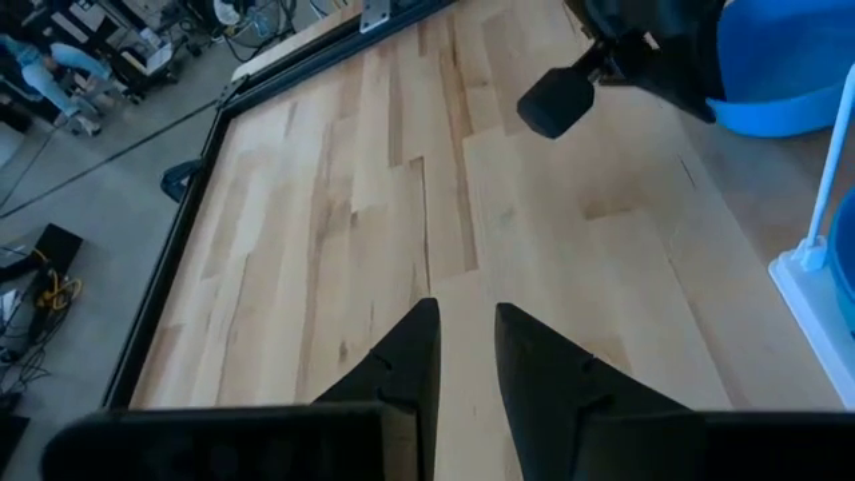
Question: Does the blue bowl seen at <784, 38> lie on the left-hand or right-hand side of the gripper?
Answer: Right.

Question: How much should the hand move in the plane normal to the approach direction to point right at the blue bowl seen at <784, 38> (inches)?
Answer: Right 9.3 inches and up 3.5 inches.

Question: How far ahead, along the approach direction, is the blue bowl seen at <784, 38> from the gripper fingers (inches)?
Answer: 9.3 inches.

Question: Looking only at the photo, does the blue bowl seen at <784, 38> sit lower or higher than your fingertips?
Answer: Higher.

